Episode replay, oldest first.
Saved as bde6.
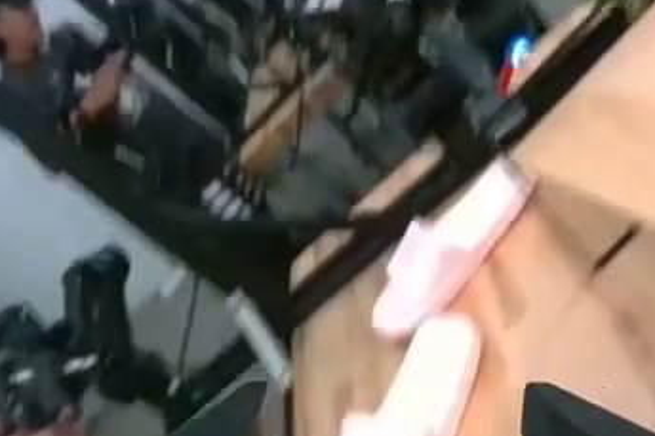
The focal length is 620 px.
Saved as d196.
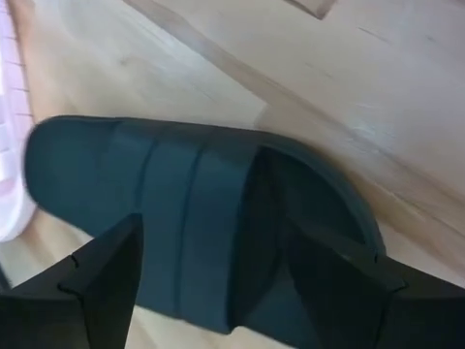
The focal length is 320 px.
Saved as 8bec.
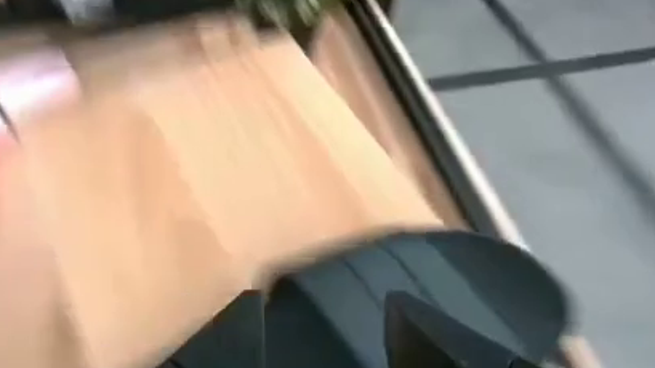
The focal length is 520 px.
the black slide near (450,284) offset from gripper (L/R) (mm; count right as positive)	+57
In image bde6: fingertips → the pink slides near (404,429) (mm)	434
